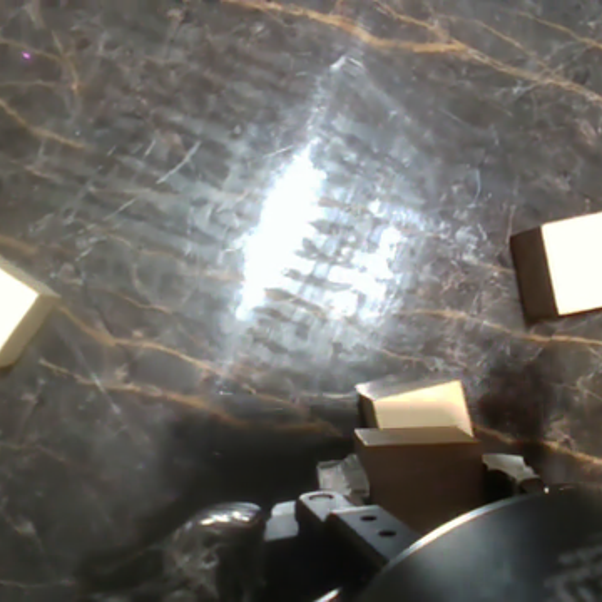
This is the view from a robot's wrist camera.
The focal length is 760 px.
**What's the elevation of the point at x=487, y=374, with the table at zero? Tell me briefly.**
Its height is 0.0 cm.

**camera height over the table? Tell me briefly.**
It's 27.4 cm up.

